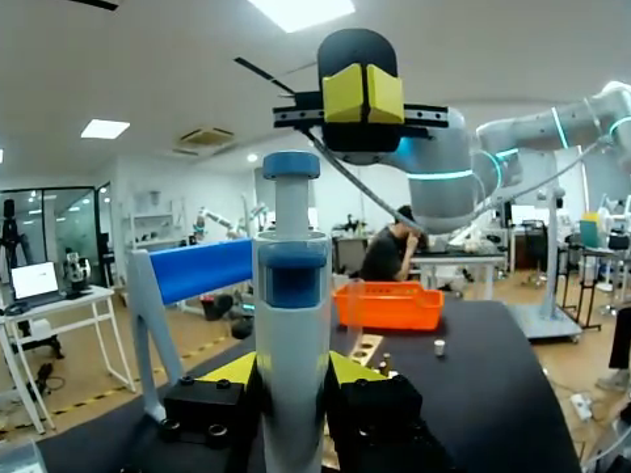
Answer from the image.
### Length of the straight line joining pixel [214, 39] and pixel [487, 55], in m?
2.61 m

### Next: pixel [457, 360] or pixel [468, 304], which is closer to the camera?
pixel [457, 360]

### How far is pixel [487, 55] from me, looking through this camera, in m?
2.00 m

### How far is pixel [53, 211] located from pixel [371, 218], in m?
6.50 m

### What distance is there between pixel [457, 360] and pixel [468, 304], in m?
0.37 m

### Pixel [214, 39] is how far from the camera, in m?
1.78 m

